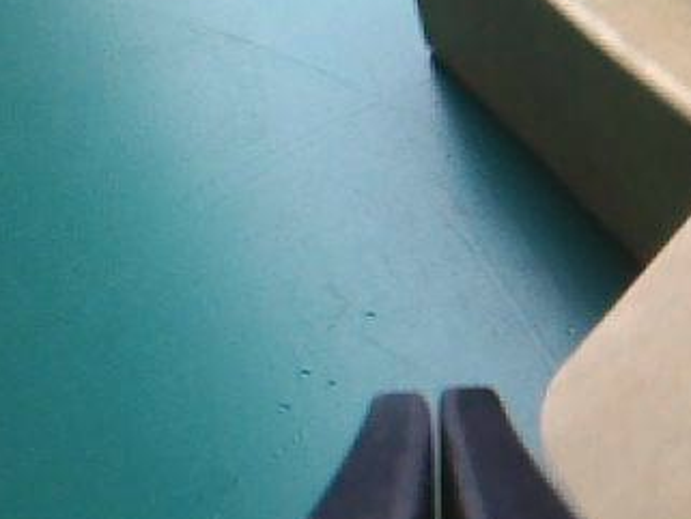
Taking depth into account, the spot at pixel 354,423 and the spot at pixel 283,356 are 3.9 cm apart.
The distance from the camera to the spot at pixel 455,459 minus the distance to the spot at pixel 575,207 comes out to -27.8 cm.
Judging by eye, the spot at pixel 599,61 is 29.3 cm from the camera.
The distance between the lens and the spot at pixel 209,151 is 44.4 cm.
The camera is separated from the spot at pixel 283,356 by 37.2 cm.
